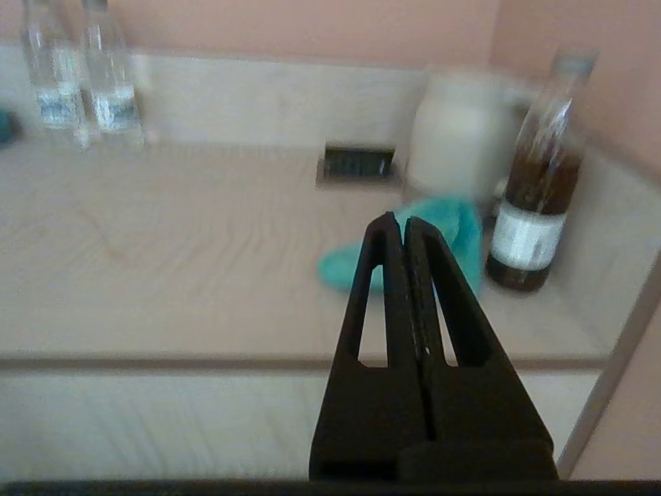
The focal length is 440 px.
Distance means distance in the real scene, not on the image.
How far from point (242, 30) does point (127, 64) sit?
19.0 cm

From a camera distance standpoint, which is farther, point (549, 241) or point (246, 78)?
point (246, 78)

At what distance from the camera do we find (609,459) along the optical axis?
39.8 centimetres

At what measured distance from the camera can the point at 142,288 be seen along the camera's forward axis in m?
0.46

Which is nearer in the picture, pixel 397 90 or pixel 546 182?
pixel 546 182

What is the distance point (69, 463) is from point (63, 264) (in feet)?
0.65

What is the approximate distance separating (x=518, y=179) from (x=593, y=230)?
8.7 cm

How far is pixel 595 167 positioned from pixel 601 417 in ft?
0.81

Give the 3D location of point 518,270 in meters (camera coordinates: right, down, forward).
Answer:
(0.188, 0.023, 0.423)

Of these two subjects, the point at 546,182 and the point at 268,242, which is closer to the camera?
the point at 546,182

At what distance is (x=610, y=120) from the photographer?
394 millimetres

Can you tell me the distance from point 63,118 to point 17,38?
0.509 feet

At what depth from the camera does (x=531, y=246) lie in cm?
40.5

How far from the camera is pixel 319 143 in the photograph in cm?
81.3

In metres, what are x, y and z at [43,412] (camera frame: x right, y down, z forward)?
(-0.248, 0.143, 0.403)

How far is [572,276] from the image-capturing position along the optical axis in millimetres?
424

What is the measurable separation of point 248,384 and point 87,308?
17.3cm

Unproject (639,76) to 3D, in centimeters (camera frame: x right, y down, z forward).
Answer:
(26.9, -15.0, 35.7)

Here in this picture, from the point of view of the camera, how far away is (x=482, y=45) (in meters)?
0.72

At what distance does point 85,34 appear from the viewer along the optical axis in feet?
2.26

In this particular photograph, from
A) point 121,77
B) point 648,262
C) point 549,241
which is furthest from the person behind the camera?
point 121,77

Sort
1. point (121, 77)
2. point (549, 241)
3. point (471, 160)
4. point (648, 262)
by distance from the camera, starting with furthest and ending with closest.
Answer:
point (121, 77) → point (471, 160) → point (549, 241) → point (648, 262)

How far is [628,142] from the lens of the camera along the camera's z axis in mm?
370
